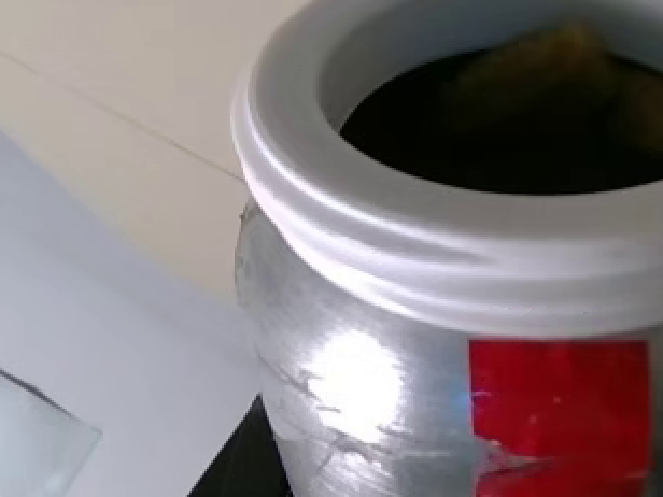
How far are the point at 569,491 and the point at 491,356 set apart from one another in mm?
13

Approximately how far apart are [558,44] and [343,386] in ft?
0.13

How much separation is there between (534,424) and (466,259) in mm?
14

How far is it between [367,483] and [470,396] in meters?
0.01

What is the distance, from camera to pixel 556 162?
0.286 ft

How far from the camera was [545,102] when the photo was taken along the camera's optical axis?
8.4 cm

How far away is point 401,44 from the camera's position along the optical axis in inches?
3.26

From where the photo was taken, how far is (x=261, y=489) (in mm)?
89

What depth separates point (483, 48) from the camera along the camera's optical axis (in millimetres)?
85

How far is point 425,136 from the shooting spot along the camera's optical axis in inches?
3.45

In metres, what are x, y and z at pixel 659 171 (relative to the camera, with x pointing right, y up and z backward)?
(0.032, 0.008, -0.081)

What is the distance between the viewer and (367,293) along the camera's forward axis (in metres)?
0.06

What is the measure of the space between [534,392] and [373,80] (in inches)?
1.43

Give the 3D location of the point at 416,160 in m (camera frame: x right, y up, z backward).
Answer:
(0.009, 0.009, -0.088)

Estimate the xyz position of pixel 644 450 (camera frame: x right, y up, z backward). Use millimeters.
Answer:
(24, -15, -61)

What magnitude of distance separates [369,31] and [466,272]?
3.2 cm

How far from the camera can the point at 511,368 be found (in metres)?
0.06

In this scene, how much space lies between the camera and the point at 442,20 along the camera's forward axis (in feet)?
0.27
